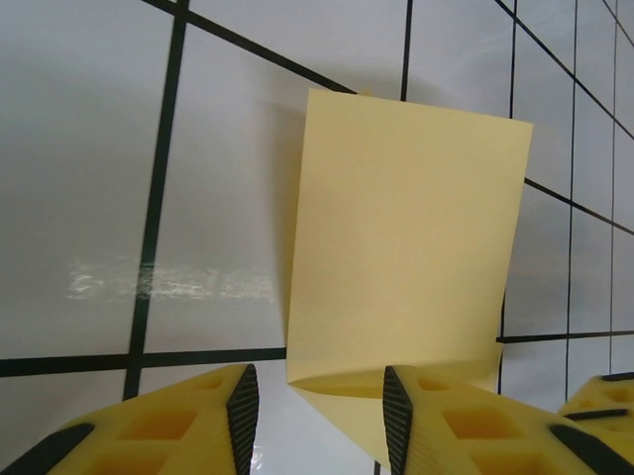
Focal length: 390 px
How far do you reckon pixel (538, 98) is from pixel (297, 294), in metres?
0.236 metres.
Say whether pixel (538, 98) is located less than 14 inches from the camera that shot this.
Yes.
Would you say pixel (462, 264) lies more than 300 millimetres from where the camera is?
No.
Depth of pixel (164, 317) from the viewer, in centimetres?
11.0 centimetres.
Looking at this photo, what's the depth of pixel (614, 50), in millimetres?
371 millimetres.
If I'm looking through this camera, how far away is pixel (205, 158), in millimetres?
118 millimetres.
